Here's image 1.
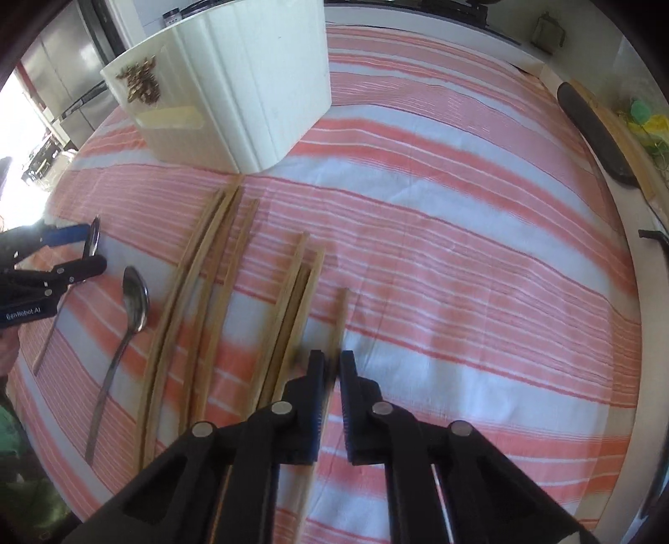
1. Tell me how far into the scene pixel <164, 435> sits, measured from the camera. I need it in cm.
Somewhere near 11.2 cm.
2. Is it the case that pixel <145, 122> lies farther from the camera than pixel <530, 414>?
Yes
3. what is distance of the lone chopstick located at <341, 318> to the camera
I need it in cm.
The depth is 13.0 cm.
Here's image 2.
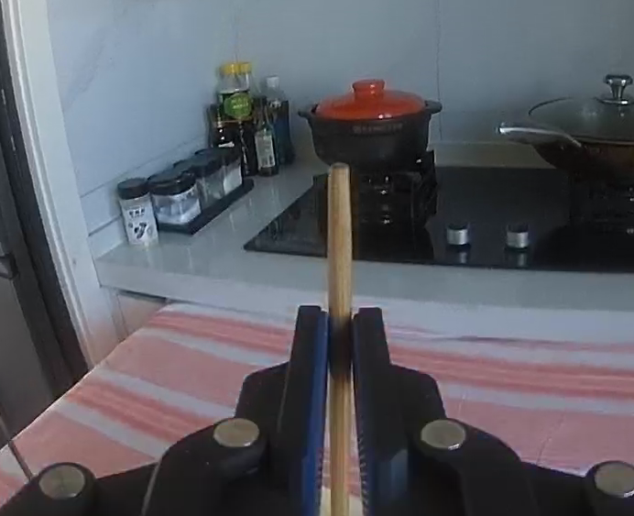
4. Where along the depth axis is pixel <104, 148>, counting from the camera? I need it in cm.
About 91.9 cm.
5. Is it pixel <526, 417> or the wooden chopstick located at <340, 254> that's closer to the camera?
Should be the wooden chopstick located at <340, 254>.
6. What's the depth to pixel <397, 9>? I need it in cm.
111.1 cm or so.
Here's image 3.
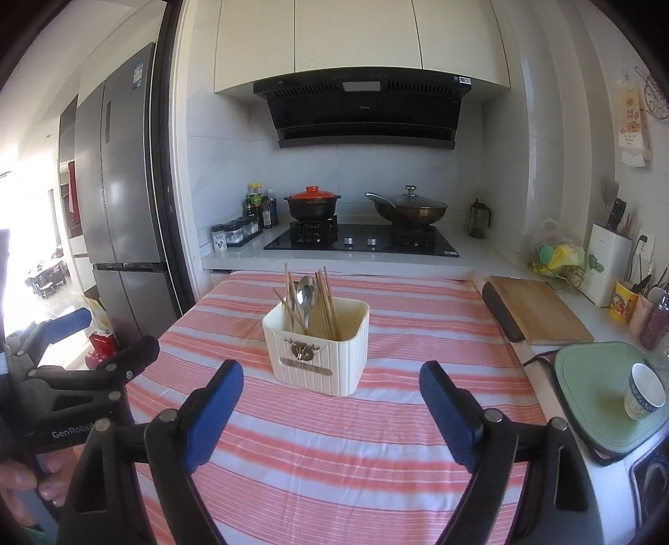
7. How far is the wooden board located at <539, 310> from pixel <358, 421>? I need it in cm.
Around 50.9 cm, point to point.
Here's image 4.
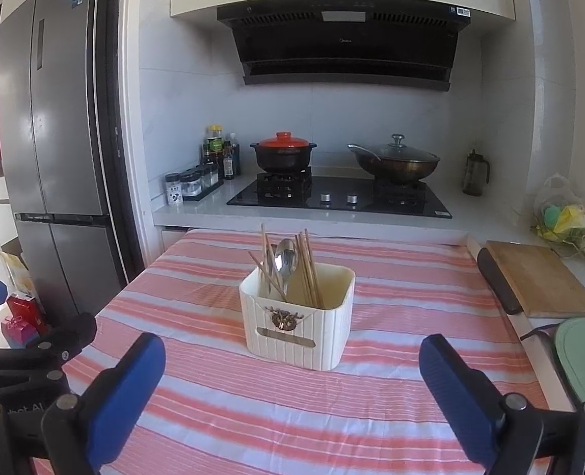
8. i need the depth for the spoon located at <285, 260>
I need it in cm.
53.6 cm, roughly.
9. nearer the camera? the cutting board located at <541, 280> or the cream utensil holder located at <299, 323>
The cream utensil holder is nearer.
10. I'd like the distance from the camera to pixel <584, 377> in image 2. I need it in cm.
Around 59.9 cm.
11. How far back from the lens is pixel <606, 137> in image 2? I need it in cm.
Close to 70.3 cm.
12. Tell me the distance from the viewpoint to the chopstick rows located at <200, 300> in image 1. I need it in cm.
Maybe 13.8 cm.
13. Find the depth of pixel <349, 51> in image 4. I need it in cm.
Somewhere near 106.9 cm.
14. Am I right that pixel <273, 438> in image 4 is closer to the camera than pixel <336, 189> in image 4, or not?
Yes
